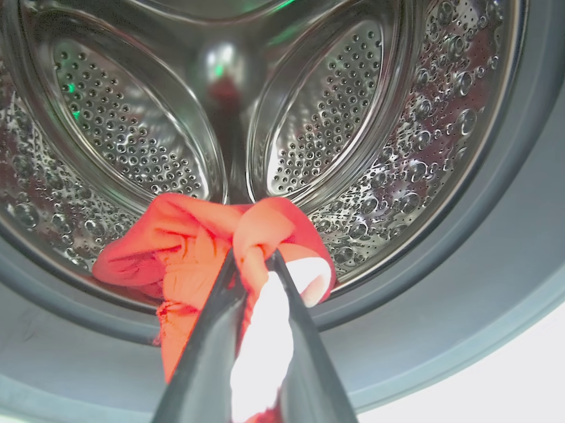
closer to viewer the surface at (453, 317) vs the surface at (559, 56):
the surface at (559, 56)
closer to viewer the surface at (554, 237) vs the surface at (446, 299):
the surface at (554, 237)
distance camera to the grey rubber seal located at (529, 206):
127 millimetres
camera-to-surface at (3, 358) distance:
111 millimetres
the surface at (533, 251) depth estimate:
125 millimetres
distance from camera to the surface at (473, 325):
139 millimetres
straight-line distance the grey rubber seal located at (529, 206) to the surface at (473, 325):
59 millimetres
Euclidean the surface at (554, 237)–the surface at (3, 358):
240 millimetres
